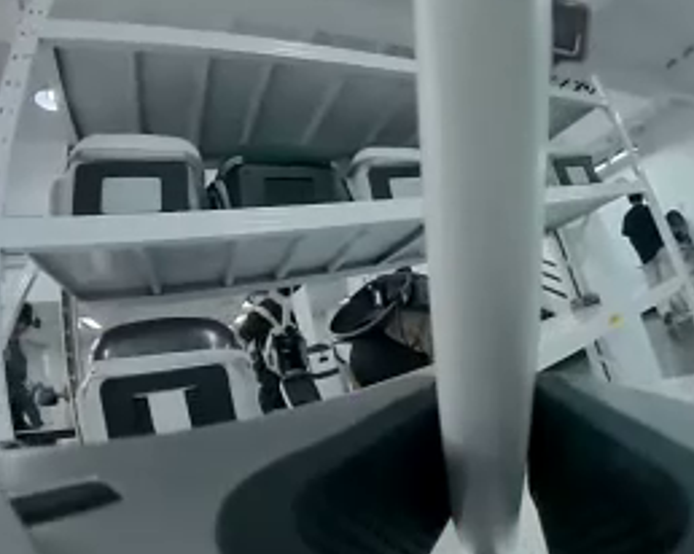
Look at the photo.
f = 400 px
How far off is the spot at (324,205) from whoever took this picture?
86.1 centimetres
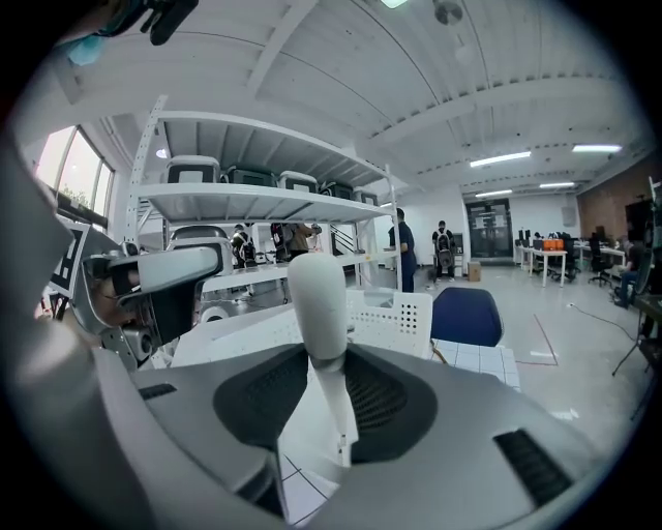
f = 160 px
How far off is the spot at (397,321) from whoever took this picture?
33.3 centimetres
